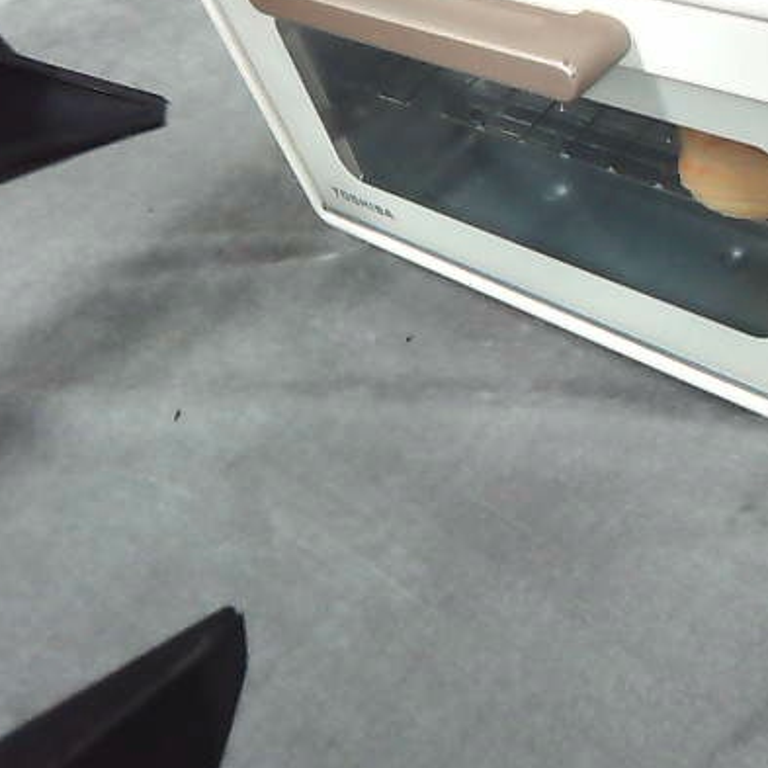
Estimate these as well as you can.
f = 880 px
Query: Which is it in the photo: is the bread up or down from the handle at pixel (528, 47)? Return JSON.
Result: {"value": "down"}
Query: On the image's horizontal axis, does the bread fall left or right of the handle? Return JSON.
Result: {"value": "right"}
